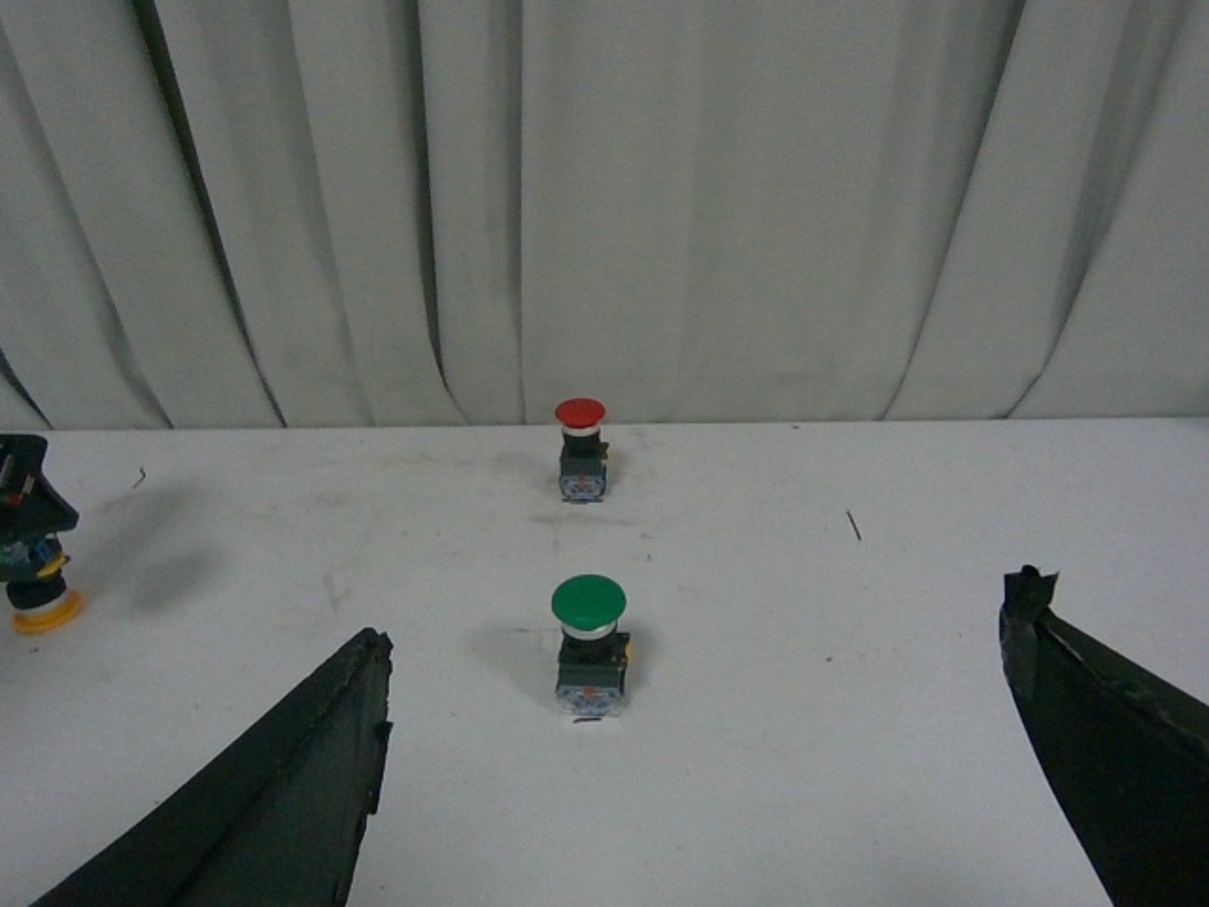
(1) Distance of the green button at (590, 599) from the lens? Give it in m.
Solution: 0.385 m or so.
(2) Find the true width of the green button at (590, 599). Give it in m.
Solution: About 0.036 m across.
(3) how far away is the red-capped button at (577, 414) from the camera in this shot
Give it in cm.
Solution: I'd estimate 56.4 cm.
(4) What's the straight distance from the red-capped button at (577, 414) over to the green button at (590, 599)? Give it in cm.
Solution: I'd say 20.8 cm.
